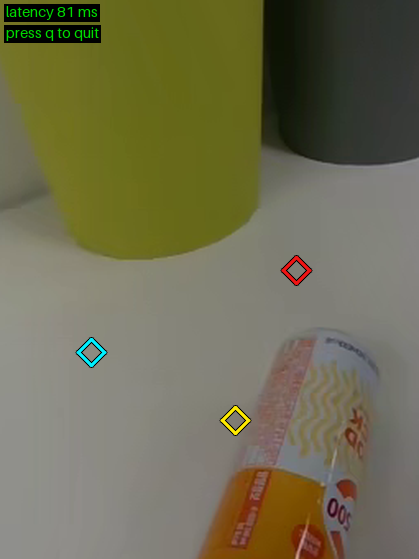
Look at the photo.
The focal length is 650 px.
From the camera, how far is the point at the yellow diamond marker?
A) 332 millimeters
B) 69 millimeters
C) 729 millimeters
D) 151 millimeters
A)
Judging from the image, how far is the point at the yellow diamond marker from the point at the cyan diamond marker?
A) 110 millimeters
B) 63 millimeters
A)
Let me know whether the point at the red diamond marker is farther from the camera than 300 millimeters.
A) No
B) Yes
B)
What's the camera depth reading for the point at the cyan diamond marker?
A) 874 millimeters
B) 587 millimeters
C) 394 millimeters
C)
